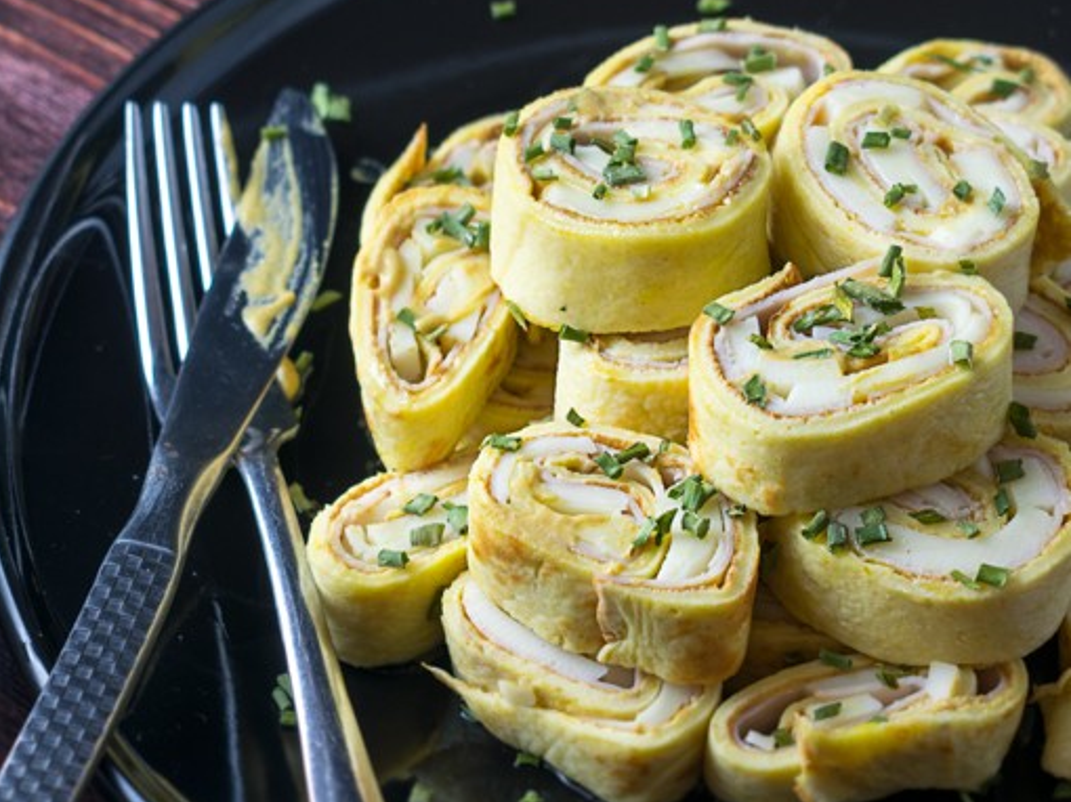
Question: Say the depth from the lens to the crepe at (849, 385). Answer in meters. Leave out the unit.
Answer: 0.518

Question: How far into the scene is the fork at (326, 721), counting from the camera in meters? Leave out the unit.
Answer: 0.509

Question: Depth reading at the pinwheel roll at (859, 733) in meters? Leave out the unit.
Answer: 0.497

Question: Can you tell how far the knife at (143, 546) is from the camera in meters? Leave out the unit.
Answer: 0.537

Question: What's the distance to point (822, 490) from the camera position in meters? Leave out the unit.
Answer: 0.517

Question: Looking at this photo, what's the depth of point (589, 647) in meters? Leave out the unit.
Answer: 0.518

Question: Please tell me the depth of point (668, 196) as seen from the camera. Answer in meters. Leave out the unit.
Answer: 0.552

